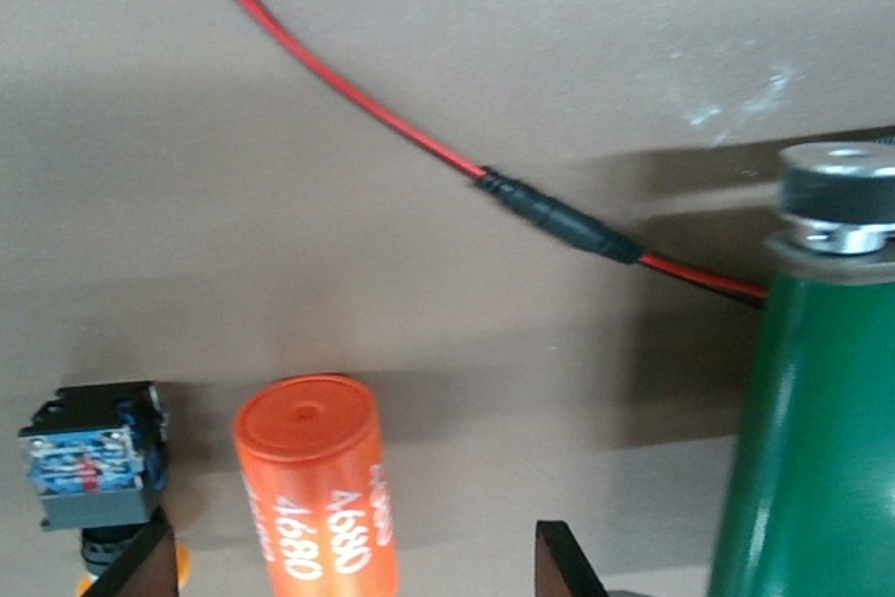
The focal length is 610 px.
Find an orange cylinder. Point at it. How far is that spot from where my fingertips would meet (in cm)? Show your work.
Where the fingertips would meet: at (359, 537), depth ≈ 16.4 cm
Orange cylinder: at (306, 434), depth ≈ 18.8 cm
Forward = object depth - fingertip depth = 18.8 - 16.4 = 2.4 cm
Right of the fingertips ≈ -1.8 cm
Down from the fingertips ≈ -2.3 cm
Total distance = sqrt(forward^2 + right^2 + down^2) = sqrt(2.4^2 + (-1.8)^2 + (-2.3)^2) = 3.8 cm
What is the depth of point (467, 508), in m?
0.25
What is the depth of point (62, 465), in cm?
19.0
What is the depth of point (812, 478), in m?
0.17
